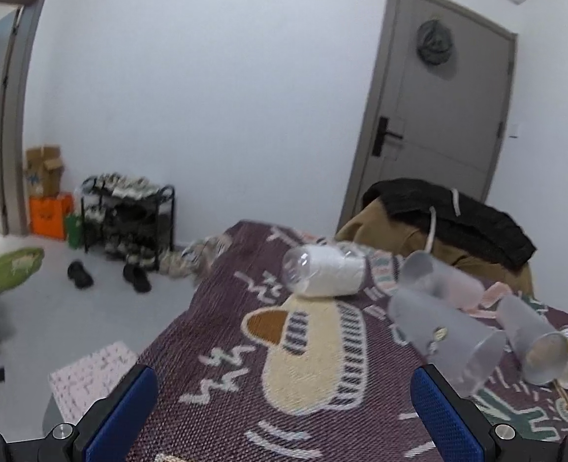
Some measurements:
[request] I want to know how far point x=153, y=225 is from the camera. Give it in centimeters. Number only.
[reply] 170.4
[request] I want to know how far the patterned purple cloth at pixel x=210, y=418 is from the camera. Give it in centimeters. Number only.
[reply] 19.8
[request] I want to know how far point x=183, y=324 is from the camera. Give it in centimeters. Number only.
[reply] 25.3
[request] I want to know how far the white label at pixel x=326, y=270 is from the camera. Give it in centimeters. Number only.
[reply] 38.3
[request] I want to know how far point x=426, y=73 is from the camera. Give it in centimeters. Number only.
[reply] 145.3
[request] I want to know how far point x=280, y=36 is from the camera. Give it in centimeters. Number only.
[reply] 148.0
